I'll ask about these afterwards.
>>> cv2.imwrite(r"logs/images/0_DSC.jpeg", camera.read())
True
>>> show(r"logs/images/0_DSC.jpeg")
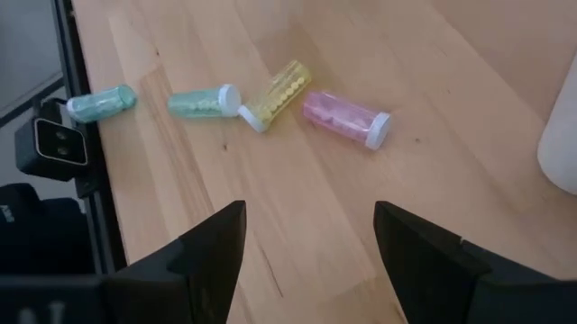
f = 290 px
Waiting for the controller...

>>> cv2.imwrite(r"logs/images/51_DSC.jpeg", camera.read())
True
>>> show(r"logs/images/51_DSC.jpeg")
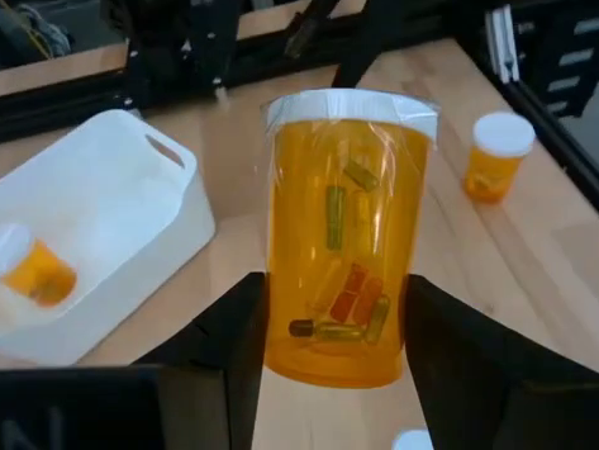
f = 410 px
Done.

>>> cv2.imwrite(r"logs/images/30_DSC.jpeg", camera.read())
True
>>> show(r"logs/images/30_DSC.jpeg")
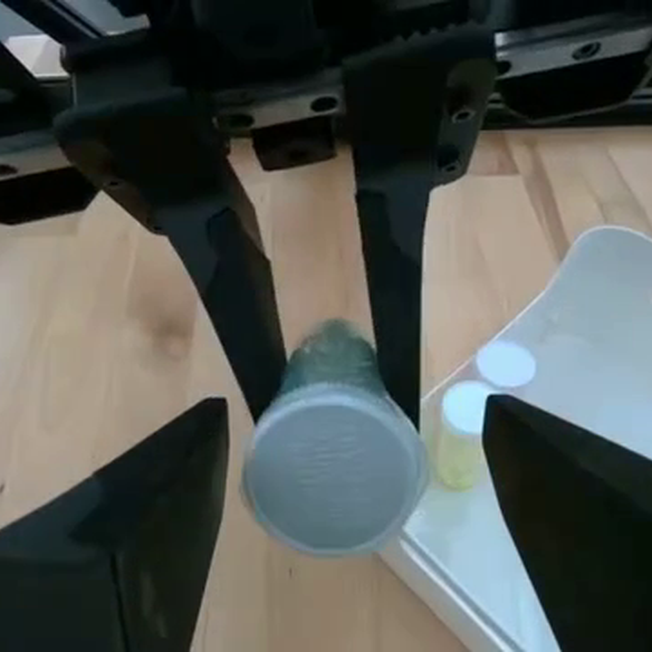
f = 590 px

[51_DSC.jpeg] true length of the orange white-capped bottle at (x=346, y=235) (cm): 6.9
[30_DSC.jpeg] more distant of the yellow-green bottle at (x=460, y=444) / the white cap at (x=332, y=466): yellow-green bottle
